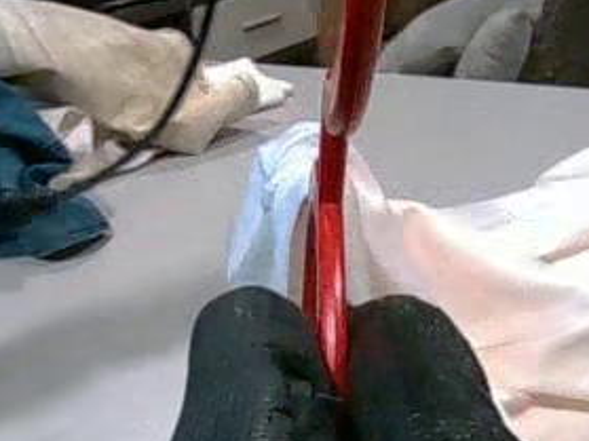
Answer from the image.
**Find the depth of the spot at (x=129, y=205). I need it in metres.**
0.739 m.

**I'd like to know the distance between the spot at (x=104, y=283) and the spot at (x=533, y=294). I need it in metres.**
0.390 m.

**Is the spot at (x=32, y=277) further back in the scene than the spot at (x=564, y=178)? Yes or no?**
Yes.

**The spot at (x=125, y=401) or the spot at (x=104, y=283), farther from camera?**
The spot at (x=104, y=283).

**Length of the straight line joining the spot at (x=125, y=401) and the spot at (x=32, y=277)? I need it in metres.**
0.203 m.

**Which is nearest the camera out of the spot at (x=533, y=294) and the spot at (x=112, y=256)?**
The spot at (x=533, y=294).

**If you stretched a string from the spot at (x=129, y=205) straight to the spot at (x=564, y=178), how long would it be? I need it in metres.**
0.438 m.

